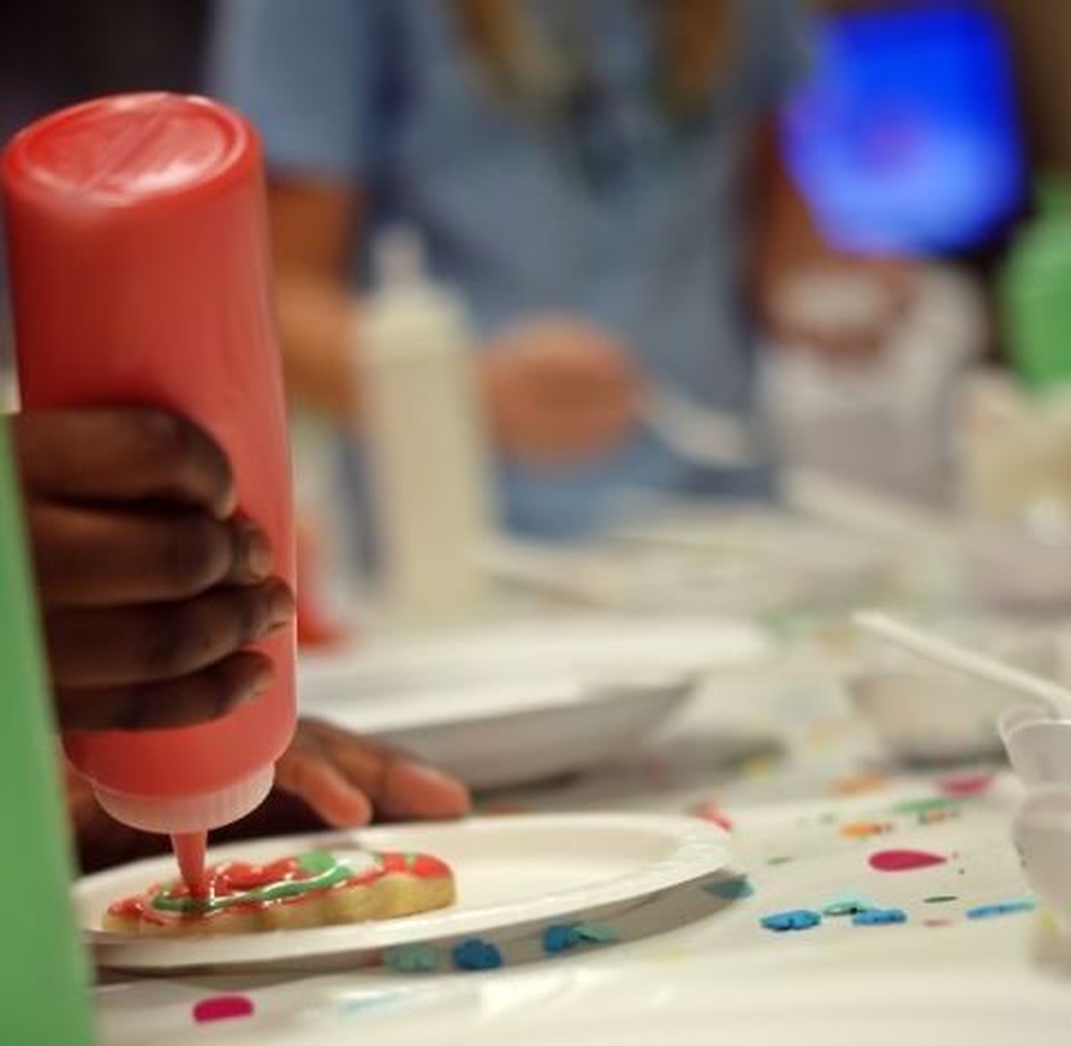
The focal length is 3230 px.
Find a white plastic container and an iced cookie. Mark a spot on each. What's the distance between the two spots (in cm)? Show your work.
White plastic container: at (425, 444), depth ≈ 146.1 cm
Iced cookie: at (291, 895), depth ≈ 79.1 cm
Difference in the image plane ≈ 12.7 cm
Depth difference = 146.1 - 79.1 = 67.0 cm
Total distance = √(difference in the image plane² + depth difference²) = √(12.7² + 67.0²) = 68.2 cm
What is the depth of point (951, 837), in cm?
85.3
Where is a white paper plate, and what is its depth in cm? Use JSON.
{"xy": [485, 886], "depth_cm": 83.2}
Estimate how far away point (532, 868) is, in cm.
84.6
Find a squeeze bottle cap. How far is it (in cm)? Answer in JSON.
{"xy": [188, 806], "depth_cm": 72.5}
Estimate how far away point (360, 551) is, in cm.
180.5
